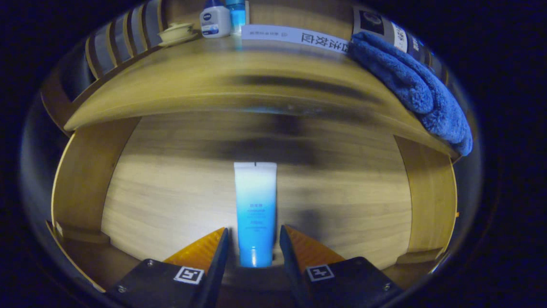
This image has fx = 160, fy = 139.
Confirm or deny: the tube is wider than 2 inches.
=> no
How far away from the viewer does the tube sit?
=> 5.7 inches
